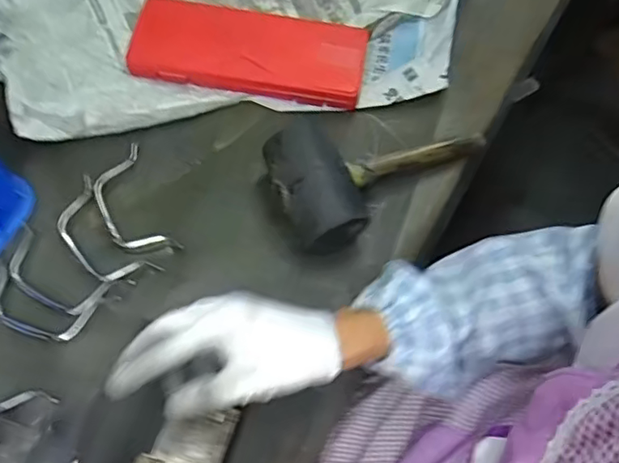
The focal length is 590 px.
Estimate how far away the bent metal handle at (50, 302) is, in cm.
54.0
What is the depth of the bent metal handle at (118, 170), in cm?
56.8
